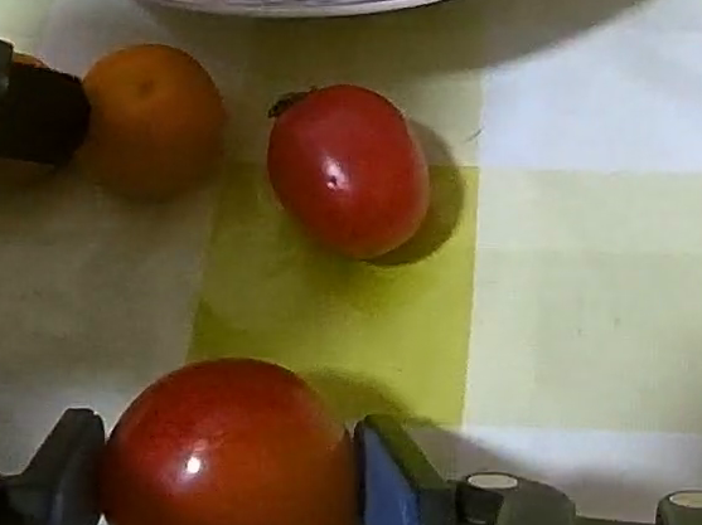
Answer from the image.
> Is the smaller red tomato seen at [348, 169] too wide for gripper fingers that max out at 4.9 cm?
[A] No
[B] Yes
[A] No
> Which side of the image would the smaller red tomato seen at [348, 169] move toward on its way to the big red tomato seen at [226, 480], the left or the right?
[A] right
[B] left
[B] left
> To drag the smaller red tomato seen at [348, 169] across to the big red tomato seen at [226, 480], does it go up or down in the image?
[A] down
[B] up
[A] down
